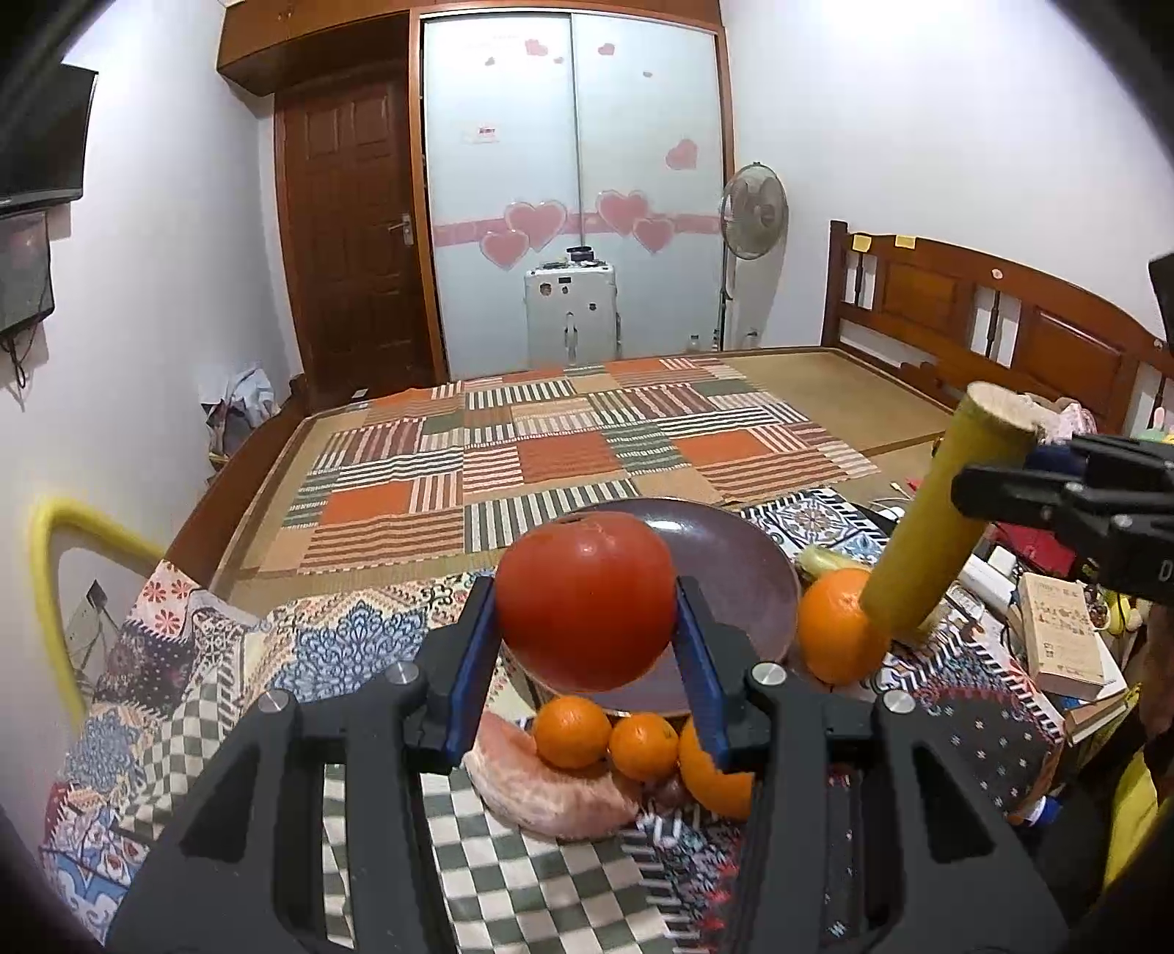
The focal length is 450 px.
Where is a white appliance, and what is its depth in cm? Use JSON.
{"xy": [572, 323], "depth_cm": 171.7}
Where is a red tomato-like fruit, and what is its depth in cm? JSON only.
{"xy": [585, 588], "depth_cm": 9.4}
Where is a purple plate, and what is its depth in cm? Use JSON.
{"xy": [748, 577], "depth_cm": 28.8}
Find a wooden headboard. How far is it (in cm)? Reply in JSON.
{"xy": [919, 293], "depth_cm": 107.7}
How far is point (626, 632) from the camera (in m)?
0.09
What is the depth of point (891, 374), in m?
1.29
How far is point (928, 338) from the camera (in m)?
1.09
